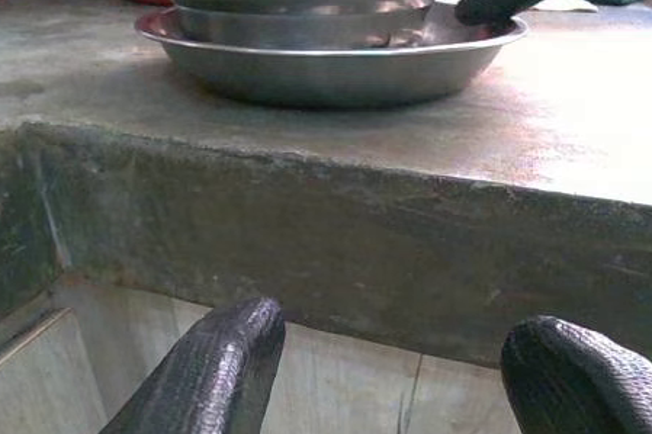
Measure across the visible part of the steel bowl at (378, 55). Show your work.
Actual size ≈ 14.0 cm
Edges: (172, 59), (496, 54)
Apparent size = √((496 - 172)² + (59 - 54)²) = 324 px
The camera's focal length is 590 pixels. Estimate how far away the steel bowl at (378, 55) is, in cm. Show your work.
Depth = focal length × actual size / apparent size = 590 × 14.0 / 324 = 25.5 cm
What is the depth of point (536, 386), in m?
0.091
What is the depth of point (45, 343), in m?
0.270
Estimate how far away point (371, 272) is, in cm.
21.9
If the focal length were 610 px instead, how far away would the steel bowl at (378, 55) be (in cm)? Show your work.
Depth = focal length × actual size / apparent size = 610 × 14.0 / 324 = 26.4 cm
